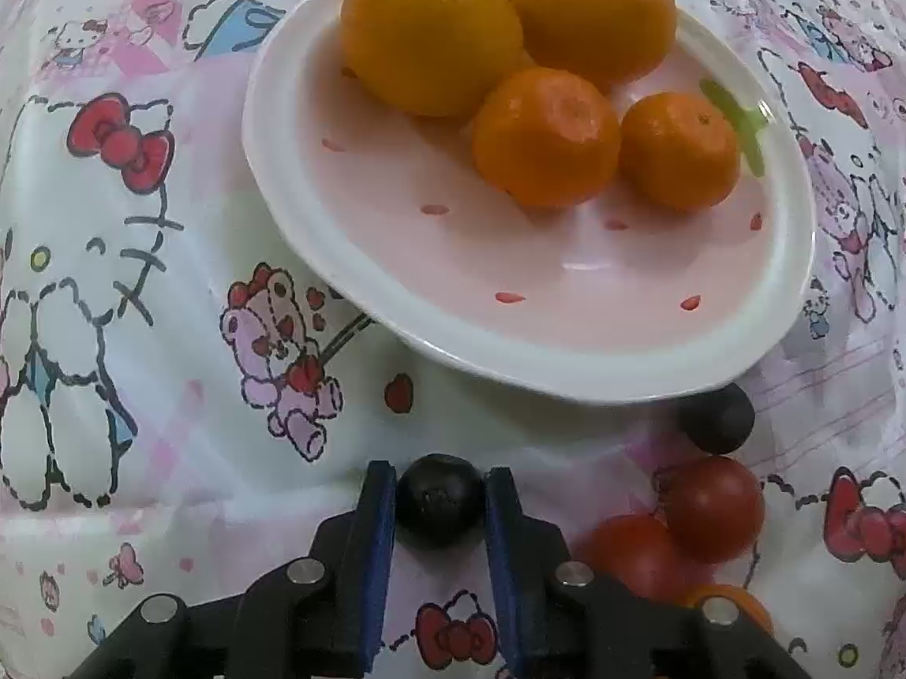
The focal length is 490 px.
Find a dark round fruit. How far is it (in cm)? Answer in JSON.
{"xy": [440, 490], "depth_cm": 11.4}
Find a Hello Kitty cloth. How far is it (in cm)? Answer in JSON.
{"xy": [142, 401], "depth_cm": 10.9}
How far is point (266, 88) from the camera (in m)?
0.123
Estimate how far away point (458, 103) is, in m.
0.130
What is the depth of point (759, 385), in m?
0.137
